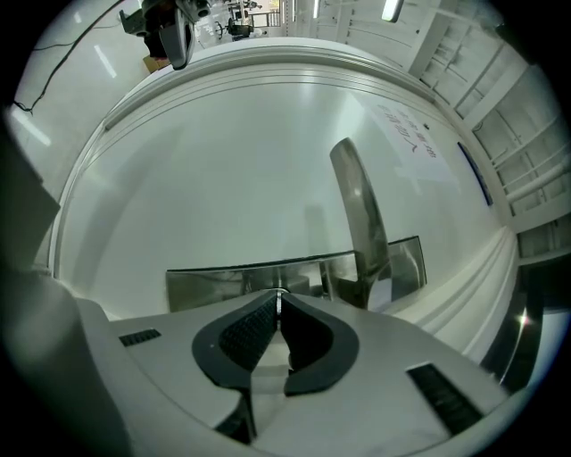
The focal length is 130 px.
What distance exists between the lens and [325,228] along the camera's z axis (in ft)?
0.50

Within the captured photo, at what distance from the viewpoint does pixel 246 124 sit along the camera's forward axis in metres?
0.20

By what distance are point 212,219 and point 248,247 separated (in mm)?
58

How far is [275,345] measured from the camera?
10.5cm

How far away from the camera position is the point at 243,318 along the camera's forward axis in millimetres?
63

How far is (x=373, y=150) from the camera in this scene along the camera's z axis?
7.47 inches

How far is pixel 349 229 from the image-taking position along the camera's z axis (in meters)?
0.15

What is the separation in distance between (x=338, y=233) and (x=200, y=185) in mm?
191

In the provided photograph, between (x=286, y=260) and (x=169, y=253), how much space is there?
0.483 ft

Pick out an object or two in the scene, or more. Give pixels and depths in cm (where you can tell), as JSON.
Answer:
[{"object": "key", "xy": [278, 292]}, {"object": "lock plate", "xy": [210, 284], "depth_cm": 12.7}]

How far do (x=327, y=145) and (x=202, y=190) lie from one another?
195mm

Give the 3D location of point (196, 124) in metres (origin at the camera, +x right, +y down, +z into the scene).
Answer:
(-0.178, -0.206, 0.204)

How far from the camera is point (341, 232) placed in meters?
0.15

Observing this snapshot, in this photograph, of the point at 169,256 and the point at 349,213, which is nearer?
the point at 349,213

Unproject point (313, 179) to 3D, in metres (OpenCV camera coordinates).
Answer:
(0.037, -0.061, 0.169)

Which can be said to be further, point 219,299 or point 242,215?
point 242,215

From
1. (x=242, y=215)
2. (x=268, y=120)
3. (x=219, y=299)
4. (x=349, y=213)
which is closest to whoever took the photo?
(x=349, y=213)

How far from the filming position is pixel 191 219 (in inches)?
5.95
